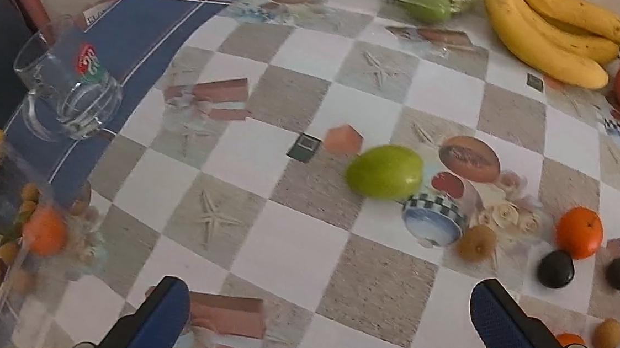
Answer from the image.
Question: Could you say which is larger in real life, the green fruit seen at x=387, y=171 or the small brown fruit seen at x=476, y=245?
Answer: The green fruit

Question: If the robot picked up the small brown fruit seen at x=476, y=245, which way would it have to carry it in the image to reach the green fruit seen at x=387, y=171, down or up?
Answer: Up

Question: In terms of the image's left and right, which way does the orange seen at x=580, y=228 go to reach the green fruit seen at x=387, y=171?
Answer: Left

